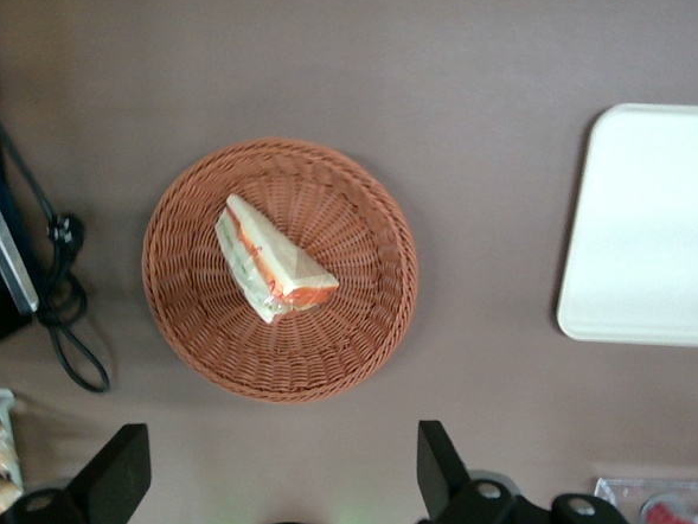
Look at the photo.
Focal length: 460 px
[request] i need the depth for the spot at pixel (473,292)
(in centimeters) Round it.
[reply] 54 cm
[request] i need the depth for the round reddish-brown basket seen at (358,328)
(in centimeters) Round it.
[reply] 54 cm
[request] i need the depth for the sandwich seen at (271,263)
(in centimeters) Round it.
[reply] 43 cm
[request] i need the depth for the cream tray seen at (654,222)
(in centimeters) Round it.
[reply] 52 cm
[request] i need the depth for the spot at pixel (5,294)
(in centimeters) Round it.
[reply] 49 cm
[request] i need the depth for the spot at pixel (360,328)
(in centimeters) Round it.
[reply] 54 cm
